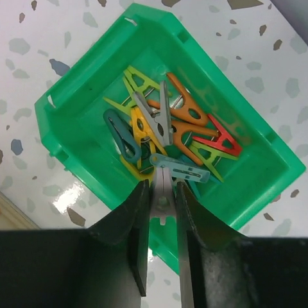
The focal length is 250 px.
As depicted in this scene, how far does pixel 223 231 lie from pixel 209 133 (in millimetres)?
162

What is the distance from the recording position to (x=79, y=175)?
0.575 feet

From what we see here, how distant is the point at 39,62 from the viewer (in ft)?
0.809

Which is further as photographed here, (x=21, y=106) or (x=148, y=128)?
(x=21, y=106)

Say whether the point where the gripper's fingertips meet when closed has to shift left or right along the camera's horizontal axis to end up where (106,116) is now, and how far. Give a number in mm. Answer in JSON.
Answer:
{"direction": "left", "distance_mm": 48}

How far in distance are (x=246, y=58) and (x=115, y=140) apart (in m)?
0.147

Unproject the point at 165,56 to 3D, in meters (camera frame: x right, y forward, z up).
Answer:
(0.010, 0.213, 0.082)

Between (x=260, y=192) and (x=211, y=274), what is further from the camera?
(x=260, y=192)

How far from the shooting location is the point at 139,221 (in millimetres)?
90

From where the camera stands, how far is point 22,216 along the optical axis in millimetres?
256

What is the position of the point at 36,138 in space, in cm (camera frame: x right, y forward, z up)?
(-11.6, 25.5, 1.6)

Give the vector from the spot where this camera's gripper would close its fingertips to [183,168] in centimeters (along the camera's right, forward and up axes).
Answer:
(2.1, 7.1, 0.7)

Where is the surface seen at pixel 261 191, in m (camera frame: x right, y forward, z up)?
(0.076, 0.175, -0.027)

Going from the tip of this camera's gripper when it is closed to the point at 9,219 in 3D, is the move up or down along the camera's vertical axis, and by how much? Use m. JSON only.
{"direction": "down", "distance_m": 0.041}

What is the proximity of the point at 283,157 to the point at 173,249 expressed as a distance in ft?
0.333

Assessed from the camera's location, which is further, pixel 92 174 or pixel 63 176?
pixel 63 176

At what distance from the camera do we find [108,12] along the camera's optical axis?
240 mm

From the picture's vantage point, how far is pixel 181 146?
0.227 metres

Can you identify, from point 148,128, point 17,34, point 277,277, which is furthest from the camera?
point 17,34

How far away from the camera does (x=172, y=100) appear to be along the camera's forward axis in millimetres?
239

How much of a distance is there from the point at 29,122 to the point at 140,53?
128 mm

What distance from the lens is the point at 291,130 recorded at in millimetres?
246

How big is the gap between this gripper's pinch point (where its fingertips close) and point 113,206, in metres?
0.047

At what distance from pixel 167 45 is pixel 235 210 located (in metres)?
0.132

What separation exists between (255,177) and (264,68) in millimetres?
114

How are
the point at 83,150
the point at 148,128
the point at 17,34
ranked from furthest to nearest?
the point at 17,34 → the point at 148,128 → the point at 83,150

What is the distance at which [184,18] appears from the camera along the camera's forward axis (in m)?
0.237
